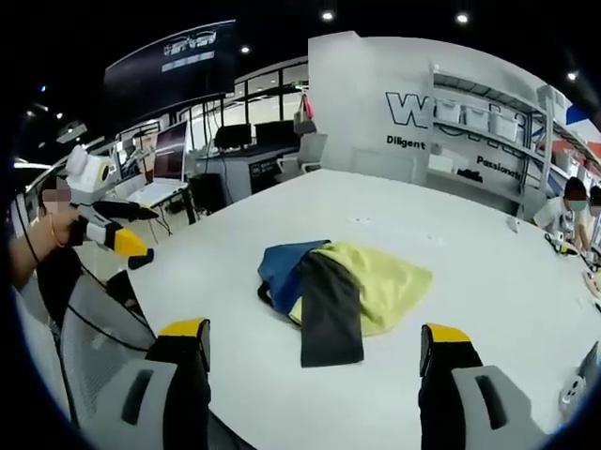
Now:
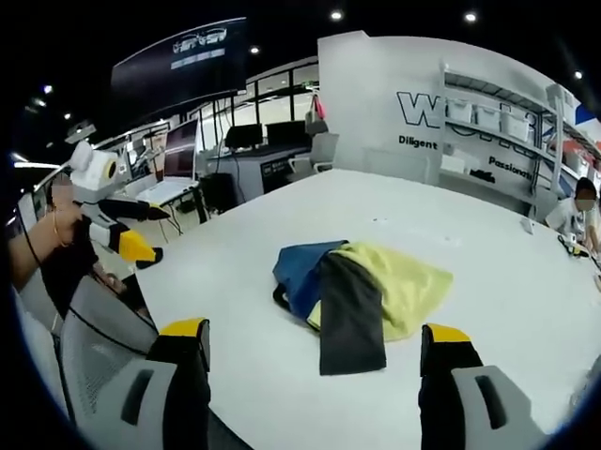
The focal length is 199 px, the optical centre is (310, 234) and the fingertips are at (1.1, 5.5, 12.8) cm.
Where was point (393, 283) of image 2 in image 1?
[373, 281]
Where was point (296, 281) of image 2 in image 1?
[279, 279]
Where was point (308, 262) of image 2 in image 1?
[291, 261]
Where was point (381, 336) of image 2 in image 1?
[359, 330]
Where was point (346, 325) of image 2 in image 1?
[325, 320]
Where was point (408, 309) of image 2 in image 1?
[386, 307]
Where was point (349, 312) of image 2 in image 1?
[328, 308]
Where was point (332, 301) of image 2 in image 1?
[313, 297]
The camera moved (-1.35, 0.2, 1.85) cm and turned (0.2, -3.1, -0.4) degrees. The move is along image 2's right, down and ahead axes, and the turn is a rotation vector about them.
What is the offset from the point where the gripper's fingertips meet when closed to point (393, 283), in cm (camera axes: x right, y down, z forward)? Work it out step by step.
Match in image 1: (373, 281)
Lens distortion: small
Corrected for the turn = (373, 281) rotated by (-0.2, 3.1, 0.4) degrees = (385, 283)
Shift in x = 385 - 393 = -8 px, too small to triangulate
Depth by eye ~ 30.4 cm
Right of the camera ~ 13.9 cm
Down from the camera ~ 8.3 cm
Offset = (right, down, depth) - fingertips = (13.9, 8.3, 30.4) - (1.1, 5.5, 12.8) = (12.8, 2.8, 17.6) cm
Is that point where the fingertips would close? no
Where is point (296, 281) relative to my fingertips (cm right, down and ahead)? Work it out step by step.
Match in image 1: (279, 279)
Lens distortion: small
Corrected for the turn = (279, 279) rotated by (-0.2, 3.1, 0.4) degrees = (290, 279)
Shift in x = 290 - 296 = -6 px, too small to triangulate
Depth by eye ~ 29.2 cm
Right of the camera ~ -2.2 cm
Down from the camera ~ 7.1 cm
Offset = (right, down, depth) - fingertips = (-2.2, 7.1, 29.2) - (1.1, 5.5, 12.8) = (-3.3, 1.6, 16.4) cm
Is that point where the fingertips would close? no
